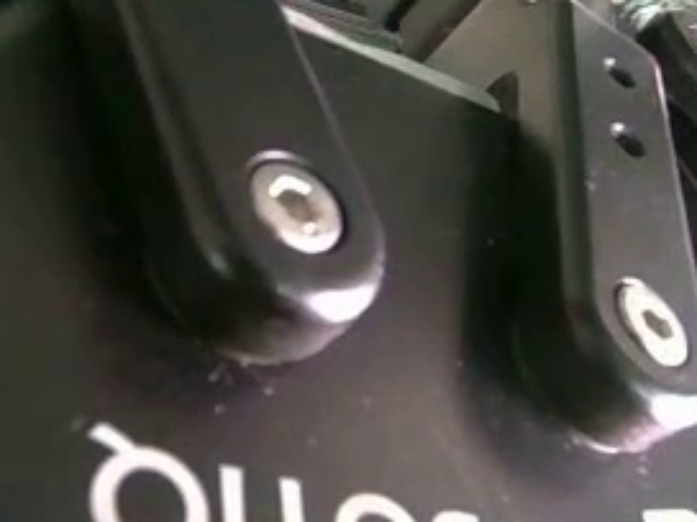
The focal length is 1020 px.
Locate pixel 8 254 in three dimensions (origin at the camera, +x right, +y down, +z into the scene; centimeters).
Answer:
(-2.3, 0.0, 6.7)

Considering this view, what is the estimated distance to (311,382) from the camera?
0.074m

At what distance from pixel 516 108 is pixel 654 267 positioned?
0.026 meters

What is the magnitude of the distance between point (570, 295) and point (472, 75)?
0.046 m

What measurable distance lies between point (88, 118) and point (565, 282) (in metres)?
0.041

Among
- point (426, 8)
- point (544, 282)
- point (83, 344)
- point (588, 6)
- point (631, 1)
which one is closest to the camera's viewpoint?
point (83, 344)

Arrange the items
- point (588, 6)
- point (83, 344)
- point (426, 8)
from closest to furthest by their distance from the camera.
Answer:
point (83, 344) → point (588, 6) → point (426, 8)

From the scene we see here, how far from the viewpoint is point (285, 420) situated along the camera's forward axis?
71 mm

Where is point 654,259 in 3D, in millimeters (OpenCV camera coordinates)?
(27, 0, 94)

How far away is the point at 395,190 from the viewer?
9.1cm

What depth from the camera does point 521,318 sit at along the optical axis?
0.090 m

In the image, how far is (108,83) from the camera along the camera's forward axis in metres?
0.076

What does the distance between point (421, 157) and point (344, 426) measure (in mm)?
32

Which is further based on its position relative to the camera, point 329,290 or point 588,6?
point 588,6

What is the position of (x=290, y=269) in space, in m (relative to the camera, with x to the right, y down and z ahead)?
(-0.004, 0.001, 0.069)

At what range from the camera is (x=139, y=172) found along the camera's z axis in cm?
7.3

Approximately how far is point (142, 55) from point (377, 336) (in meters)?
0.028

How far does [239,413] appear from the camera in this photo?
6.9cm

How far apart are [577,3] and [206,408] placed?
0.071 metres

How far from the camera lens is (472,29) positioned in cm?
13.1

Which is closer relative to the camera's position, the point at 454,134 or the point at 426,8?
the point at 454,134

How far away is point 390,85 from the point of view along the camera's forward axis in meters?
0.100

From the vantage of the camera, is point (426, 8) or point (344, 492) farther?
point (426, 8)
